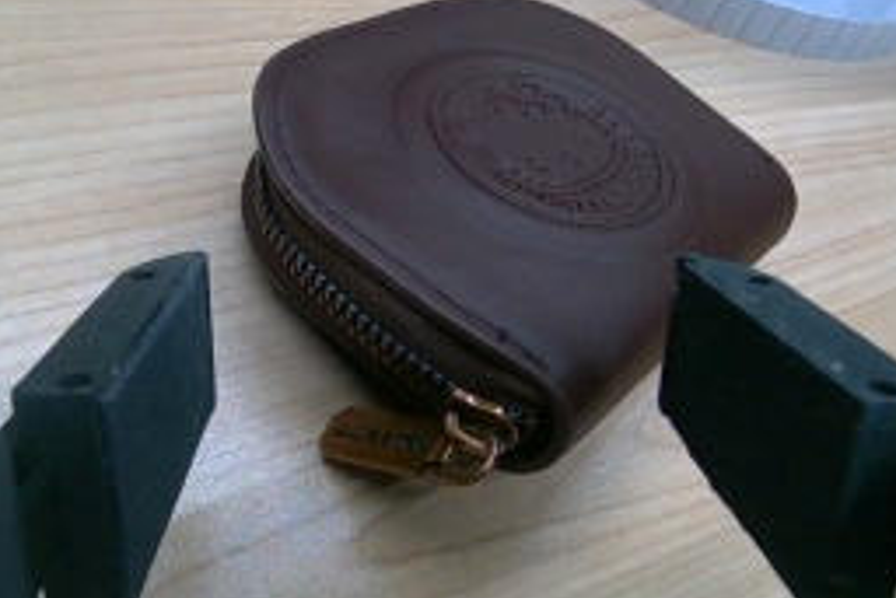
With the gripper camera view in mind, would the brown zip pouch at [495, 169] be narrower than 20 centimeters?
yep
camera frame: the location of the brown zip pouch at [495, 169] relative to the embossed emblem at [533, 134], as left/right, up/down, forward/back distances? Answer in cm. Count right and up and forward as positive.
[-0.9, -0.8, -1.0]
